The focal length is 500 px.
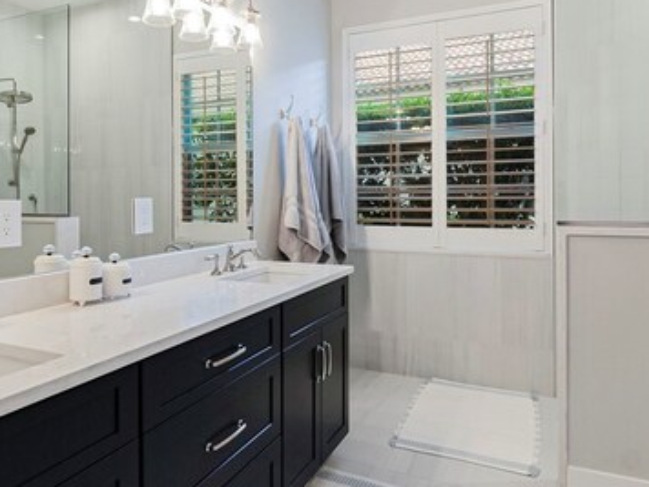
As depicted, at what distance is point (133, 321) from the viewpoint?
1.33m

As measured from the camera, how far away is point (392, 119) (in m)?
3.29

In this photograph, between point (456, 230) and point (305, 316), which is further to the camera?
point (456, 230)

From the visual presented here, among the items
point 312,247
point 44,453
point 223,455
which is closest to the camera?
point 44,453

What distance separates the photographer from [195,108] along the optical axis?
7.19 feet

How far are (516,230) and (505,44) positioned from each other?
44.1 inches

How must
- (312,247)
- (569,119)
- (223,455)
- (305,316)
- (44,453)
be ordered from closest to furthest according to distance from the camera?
1. (44,453)
2. (223,455)
3. (305,316)
4. (569,119)
5. (312,247)

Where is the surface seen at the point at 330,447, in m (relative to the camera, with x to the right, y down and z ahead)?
(0.02, 0.83, 2.13)

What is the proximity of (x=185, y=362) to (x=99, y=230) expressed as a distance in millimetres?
723

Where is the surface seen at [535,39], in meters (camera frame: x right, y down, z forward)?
(1.24, -1.21, 2.88)

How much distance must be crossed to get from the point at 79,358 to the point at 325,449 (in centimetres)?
131

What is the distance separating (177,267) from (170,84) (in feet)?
2.52

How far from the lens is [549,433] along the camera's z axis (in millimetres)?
2575

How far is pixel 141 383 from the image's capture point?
1.12 m

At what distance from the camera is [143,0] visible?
1.84m

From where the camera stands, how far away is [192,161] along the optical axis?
219cm

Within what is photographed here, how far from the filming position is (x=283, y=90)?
2.78 m

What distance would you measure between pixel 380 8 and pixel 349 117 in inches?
29.7

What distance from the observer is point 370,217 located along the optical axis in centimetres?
340

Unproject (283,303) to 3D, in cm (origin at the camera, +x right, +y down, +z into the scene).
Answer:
(-14, 20, 171)

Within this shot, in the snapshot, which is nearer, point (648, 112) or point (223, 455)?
point (223, 455)

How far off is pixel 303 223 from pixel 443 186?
101cm

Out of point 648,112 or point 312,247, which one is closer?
point 648,112
